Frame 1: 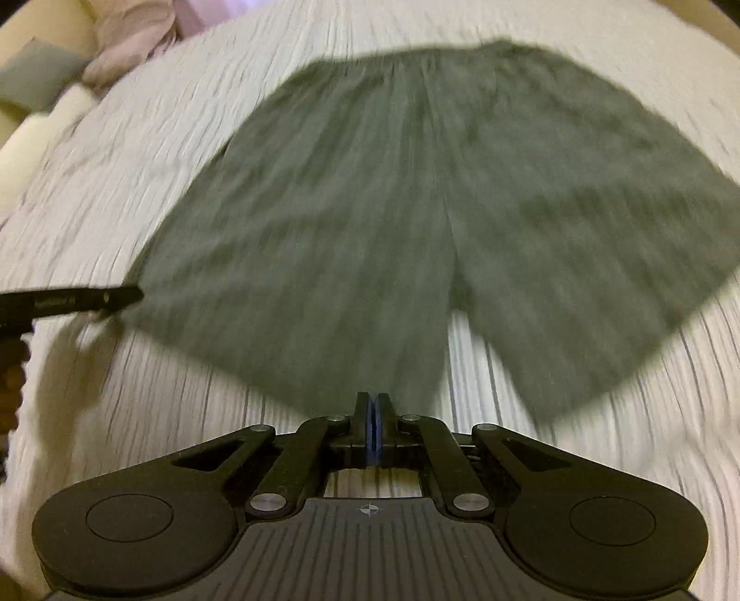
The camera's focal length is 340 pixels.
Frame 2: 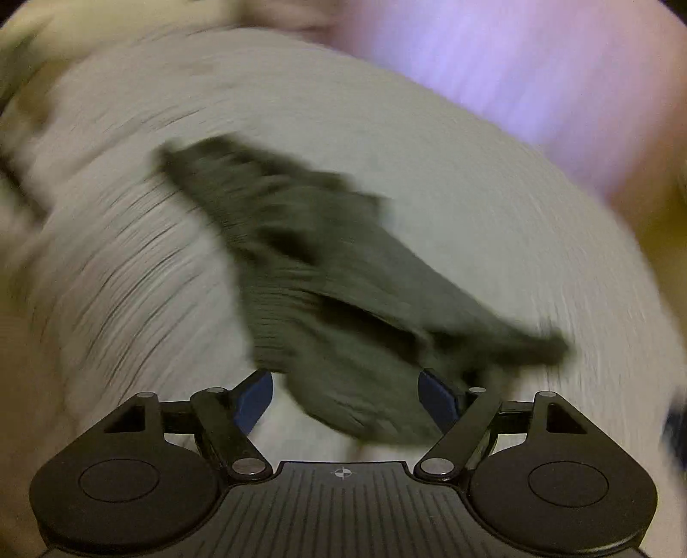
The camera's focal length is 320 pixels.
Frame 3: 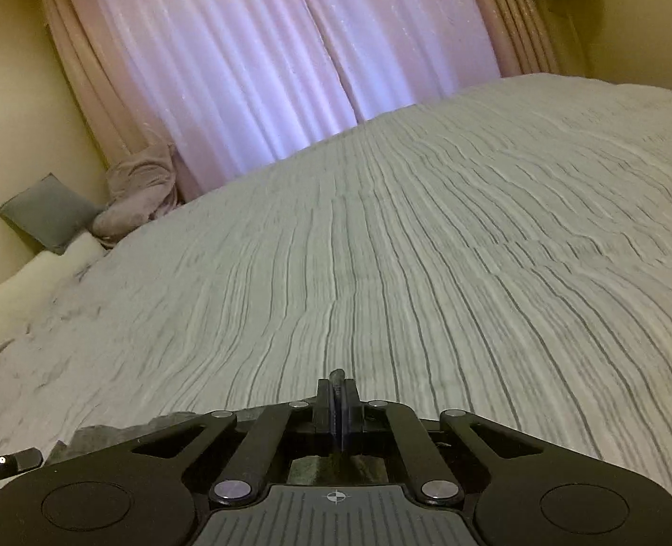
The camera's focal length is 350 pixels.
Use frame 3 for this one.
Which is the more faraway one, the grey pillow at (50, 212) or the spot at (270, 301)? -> grey pillow at (50, 212)
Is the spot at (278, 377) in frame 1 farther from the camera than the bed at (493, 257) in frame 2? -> no
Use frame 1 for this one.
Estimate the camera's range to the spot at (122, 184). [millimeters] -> 315
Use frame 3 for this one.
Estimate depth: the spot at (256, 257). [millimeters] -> 519
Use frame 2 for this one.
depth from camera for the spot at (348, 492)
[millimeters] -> 51
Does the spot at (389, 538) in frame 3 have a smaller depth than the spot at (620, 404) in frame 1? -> yes
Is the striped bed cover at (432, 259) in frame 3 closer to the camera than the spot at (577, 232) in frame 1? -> no
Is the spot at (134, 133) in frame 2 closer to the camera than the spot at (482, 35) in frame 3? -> yes
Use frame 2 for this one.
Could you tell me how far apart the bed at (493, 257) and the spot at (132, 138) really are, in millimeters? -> 426
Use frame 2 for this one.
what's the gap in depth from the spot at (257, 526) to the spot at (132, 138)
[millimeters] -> 222
